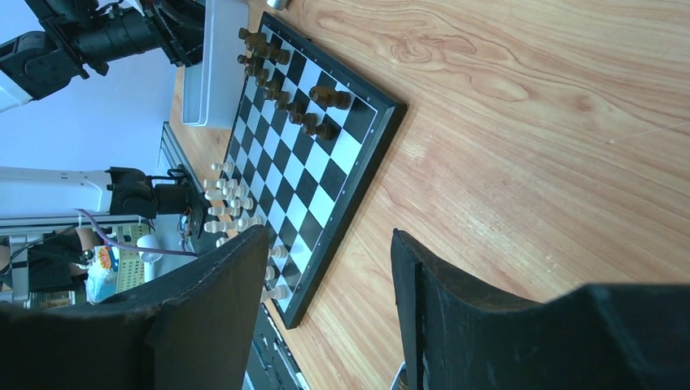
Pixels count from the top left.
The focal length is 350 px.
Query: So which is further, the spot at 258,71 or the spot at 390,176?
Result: the spot at 258,71
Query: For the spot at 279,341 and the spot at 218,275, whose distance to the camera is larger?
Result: the spot at 279,341
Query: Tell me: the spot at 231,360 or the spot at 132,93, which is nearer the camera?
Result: the spot at 231,360
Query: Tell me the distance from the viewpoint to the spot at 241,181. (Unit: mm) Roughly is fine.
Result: 495 mm
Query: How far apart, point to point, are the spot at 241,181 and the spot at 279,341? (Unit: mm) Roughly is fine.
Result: 222 mm
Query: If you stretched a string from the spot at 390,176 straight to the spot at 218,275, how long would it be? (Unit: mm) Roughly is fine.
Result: 223 mm
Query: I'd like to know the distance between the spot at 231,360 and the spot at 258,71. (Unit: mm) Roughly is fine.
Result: 386 mm
